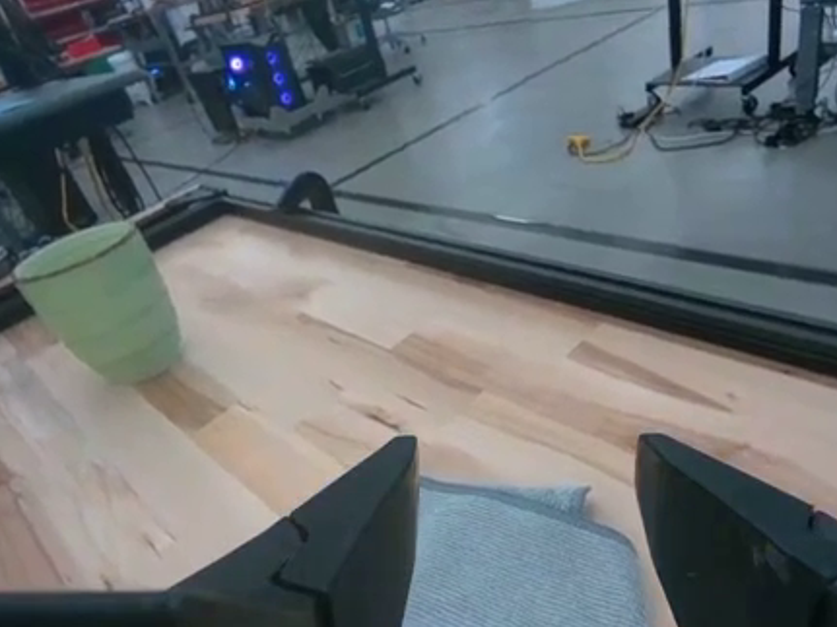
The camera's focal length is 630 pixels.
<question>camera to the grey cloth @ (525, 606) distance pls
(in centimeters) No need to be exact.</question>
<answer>Roughly 24 centimeters from the viewpoint.</answer>
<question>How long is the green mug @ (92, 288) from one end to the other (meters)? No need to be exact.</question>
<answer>around 0.12 meters</answer>
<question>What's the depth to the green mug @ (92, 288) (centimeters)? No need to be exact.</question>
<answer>I'd say 43 centimeters.</answer>
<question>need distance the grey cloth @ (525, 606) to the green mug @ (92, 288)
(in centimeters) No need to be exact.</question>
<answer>~36 centimeters</answer>
